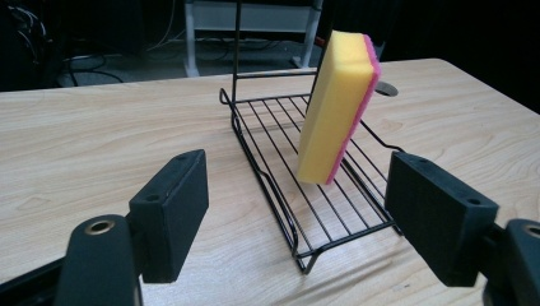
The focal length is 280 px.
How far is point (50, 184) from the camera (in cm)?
24.2
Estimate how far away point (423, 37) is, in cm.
117.0
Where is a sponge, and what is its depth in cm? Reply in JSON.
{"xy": [349, 70], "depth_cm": 17.3}
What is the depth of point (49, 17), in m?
1.415
